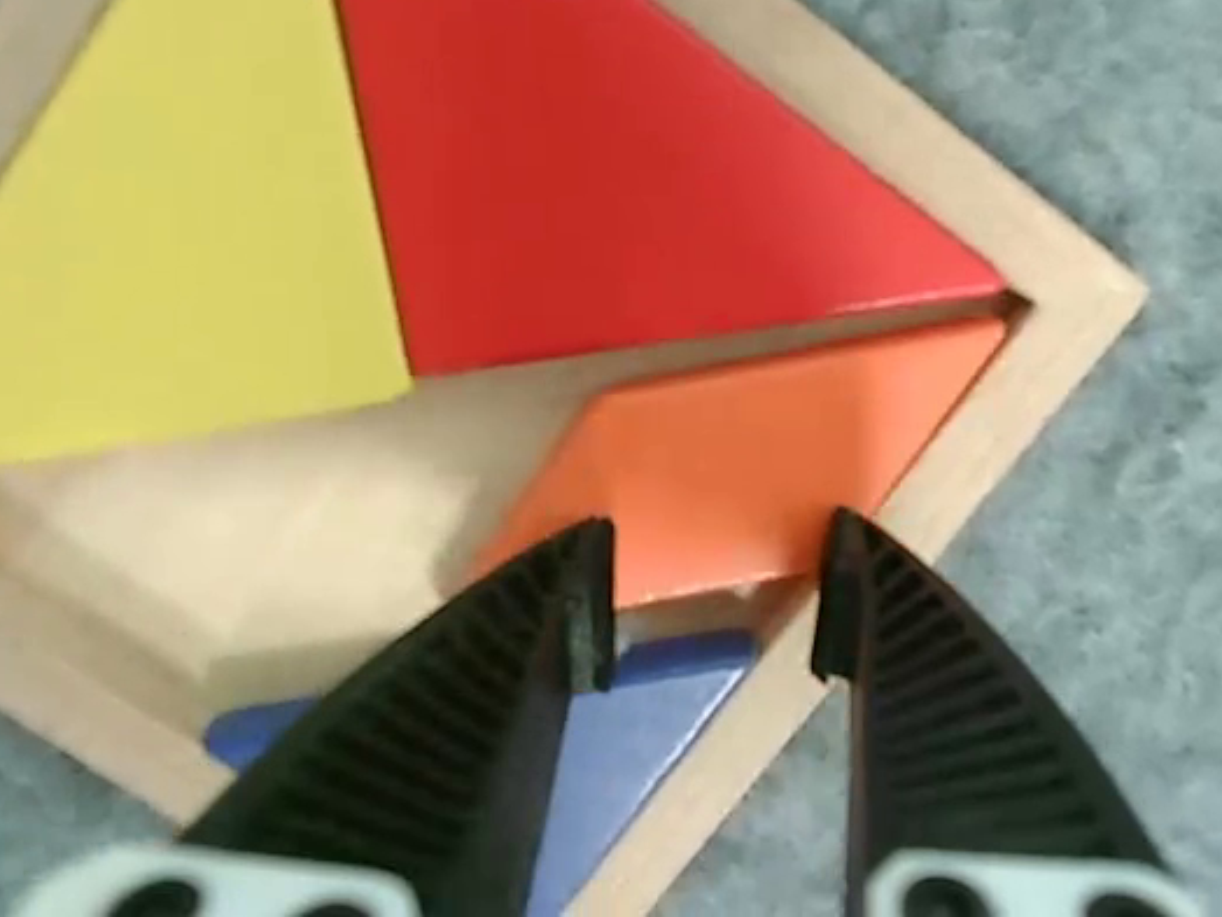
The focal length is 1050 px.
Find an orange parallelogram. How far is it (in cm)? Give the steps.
Location: (761, 449)
Opposite edges: (728, 365), (771, 580)
Size in pixels = √((771 − 728)² + (580 − 365)²) = 219 px
Real size ≈ 2.7 cm
Distance = focal length × real size / size in pixels = 1050 × 2.7 / 219 = 12.9 cm
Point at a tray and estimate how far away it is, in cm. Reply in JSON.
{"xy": [1055, 297], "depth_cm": 11.9}
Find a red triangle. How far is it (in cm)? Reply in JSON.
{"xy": [586, 145], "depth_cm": 11.6}
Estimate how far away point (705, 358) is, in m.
0.13
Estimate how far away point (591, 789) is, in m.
0.13
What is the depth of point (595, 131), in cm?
11.6
